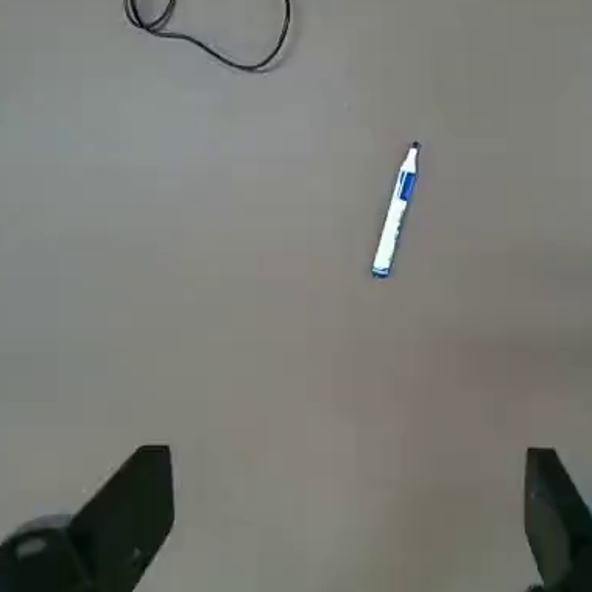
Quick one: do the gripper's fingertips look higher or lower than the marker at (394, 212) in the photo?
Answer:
Lower.
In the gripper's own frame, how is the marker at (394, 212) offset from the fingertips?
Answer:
Right by 11 mm, up by 42 mm, forward by 447 mm.
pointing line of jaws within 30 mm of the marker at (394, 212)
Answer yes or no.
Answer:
No.
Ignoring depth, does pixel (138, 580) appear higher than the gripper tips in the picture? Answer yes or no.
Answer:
No.
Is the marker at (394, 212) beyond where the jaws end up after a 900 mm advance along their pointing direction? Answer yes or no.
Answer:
No.
